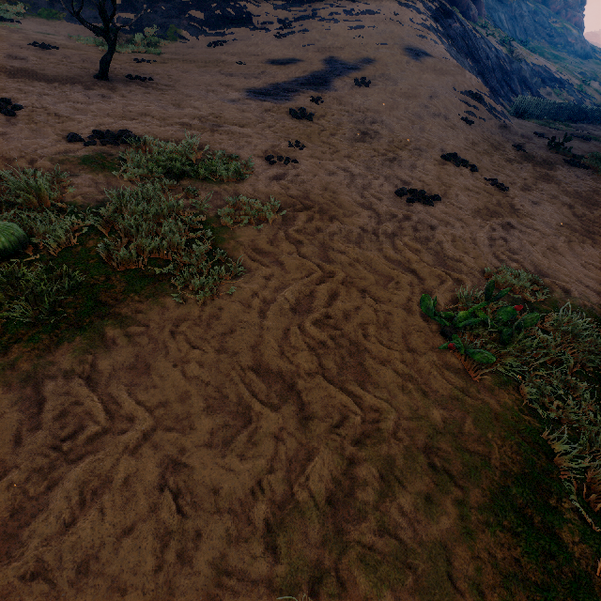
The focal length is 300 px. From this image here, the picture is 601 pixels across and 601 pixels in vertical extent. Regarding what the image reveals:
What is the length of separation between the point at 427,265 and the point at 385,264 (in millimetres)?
531

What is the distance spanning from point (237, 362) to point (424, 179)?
5.16m

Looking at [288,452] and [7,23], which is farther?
[7,23]

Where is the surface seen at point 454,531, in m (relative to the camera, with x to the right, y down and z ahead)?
(0.74, 1.11, 1.44)

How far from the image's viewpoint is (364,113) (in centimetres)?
837

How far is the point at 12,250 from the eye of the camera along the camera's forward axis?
2.27 metres

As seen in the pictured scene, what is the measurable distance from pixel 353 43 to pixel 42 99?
1181cm

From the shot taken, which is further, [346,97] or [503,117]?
[503,117]

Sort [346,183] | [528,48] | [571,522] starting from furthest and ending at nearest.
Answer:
[528,48], [346,183], [571,522]

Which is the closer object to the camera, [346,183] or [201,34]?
[346,183]

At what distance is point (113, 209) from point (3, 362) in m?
1.72

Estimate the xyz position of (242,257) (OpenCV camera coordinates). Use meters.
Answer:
(-0.54, -0.40, 2.82)

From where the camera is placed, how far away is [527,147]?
10141 millimetres

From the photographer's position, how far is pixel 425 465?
166cm

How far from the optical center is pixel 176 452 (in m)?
1.52

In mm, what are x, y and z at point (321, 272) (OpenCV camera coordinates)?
(200, -262, 2842)

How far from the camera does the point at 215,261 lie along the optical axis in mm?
2693

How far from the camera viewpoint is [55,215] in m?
2.75

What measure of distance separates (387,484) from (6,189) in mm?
4234

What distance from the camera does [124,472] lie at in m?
1.39

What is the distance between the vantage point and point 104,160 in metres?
3.96

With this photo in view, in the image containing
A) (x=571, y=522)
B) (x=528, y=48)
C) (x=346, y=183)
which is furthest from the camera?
(x=528, y=48)

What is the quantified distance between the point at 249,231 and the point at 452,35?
21273mm
